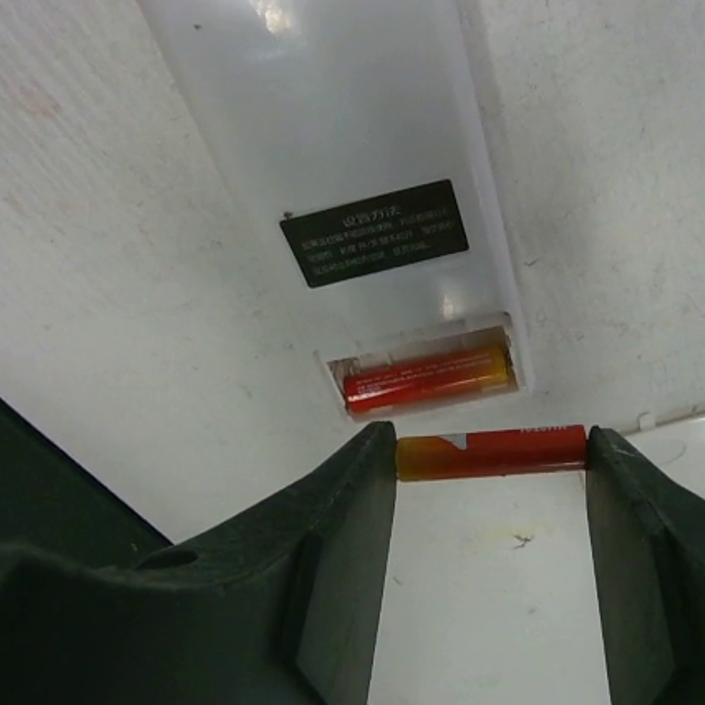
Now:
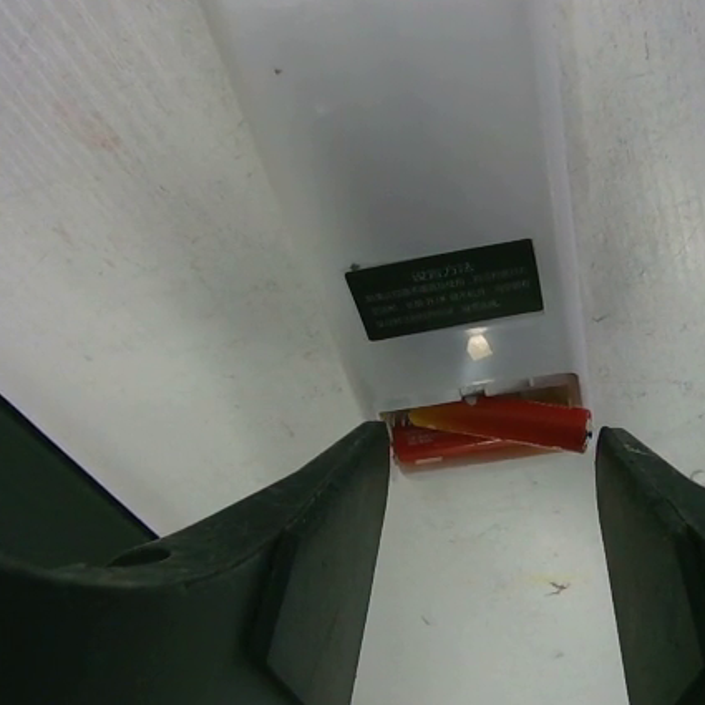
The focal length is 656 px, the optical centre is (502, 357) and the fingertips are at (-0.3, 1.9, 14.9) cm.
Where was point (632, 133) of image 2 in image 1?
[541, 78]
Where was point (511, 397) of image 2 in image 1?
[453, 343]
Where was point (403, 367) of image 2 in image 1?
[344, 314]
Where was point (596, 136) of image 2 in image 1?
[508, 83]
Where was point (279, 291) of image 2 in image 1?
[224, 250]
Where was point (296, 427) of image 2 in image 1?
[252, 387]
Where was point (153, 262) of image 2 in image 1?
[102, 227]
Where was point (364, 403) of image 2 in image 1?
[312, 354]
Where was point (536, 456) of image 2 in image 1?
[483, 399]
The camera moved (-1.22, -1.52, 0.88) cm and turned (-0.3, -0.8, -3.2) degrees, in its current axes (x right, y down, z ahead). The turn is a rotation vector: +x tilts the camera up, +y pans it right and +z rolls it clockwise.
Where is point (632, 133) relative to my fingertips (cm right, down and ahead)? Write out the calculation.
Same point in image 1: (541, 78)
Lens distortion: small
Corrected for the turn = (541, 78) rotated by (0.3, 0.8, 3.2) degrees = (566, 77)
Shift in x = 566 - 632 = -66 px
Pixels from centre = 566 - 502 = 64 px
Depth = (focal length * move right - pixels from centre * move ahead) / shift = (656 * (-1.22) - 64 * 0.88) / (-66) = (-800.32 - 56.32) / (-66) = -856.64 / (-66) = 13.0 cm
Right of the camera = (x - centre x) * depth / focal length = (632 - 502) * 13.0 / 656 = 2.6 cm
Down from the camera = (y - centre y) * depth / focal length = (133 - 357) * 13.0 / 656 = -4.4 cm
From the fingertips = (right, down, depth) - fingertips = (2.6, -4.4, 13.0) - (-0.3, 1.9, 14.9) = (2.9, -6.3, -1.9) cm
Between the fingers? no
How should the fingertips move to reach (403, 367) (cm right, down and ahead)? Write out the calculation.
Same point in image 1: (344, 314)
Lens distortion: small
Corrected for the turn = (344, 314) rotated by (0.3, 0.8, 3.2) degrees = (356, 302)
Shift in y = 302 - 367 = -65 px
Pixels from centre = 302 - 357 = -55 px
Depth = (focal length * move down - pixels from centre * move ahead) / shift = (656 * (-1.52) - (-55) * 0.88) / (-65) = (-997.12 - (-48.4)) / (-65) = -948.72 / (-65) = 14.6 cm
Right of the camera = (x - centre x) * depth / focal length = (403 - 502) * 14.6 / 656 = -2.2 cm
Down from the camera = (y - centre y) * depth / focal length = (367 - 357) * 14.6 / 656 = 0.2 cm
From the fingertips = (right, down, depth) - fingertips = (-2.2, 0.2, 14.6) - (-0.3, 1.9, 14.9) = (-1.9, -1.7, -0.3) cm
Between the fingers? maybe
